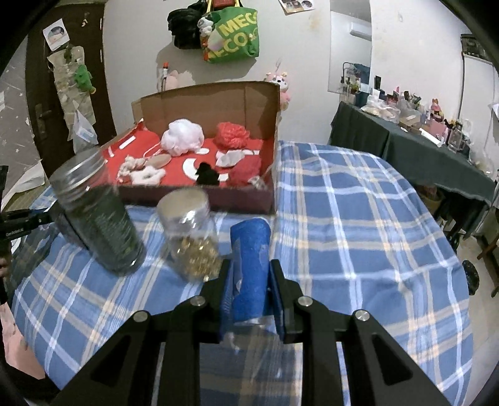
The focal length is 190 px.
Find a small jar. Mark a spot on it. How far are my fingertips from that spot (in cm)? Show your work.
Where the fingertips would meet: at (251, 269), depth: about 12.9 cm
Small jar: at (186, 219), depth: about 12.5 cm
Forward = object depth - fingertip depth = 12.5 - 12.9 = -0.4 cm
Right of the fingertips: about -4.4 cm
Down from the fingertips: about -3.5 cm
Total distance = sqrt(forward^2 + right^2 + down^2) = sqrt((-0.4)^2 + (-4.4)^2 + (-3.5)^2) = 5.6 cm
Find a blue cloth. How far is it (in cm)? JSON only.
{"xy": [354, 233], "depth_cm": 20.9}
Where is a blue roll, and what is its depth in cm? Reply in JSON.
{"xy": [250, 236], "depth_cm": 12.5}
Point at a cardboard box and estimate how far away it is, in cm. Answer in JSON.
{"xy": [250, 105], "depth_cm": 36.7}
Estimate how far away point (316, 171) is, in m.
0.308
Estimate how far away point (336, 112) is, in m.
1.054
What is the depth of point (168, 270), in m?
0.177
